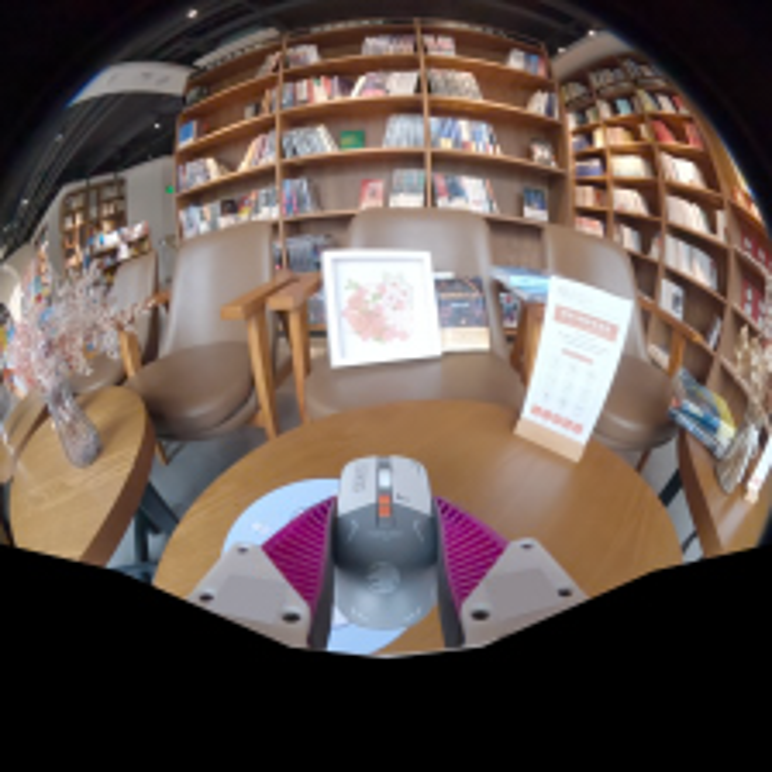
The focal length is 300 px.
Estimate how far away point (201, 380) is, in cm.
70.8
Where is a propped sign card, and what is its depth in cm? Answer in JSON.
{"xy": [584, 329], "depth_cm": 28.1}
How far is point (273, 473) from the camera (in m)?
0.333
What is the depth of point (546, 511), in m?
0.277
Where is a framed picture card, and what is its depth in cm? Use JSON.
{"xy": [380, 305], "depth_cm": 74.9}
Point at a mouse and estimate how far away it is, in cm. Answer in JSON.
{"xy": [384, 549], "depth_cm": 11.7}
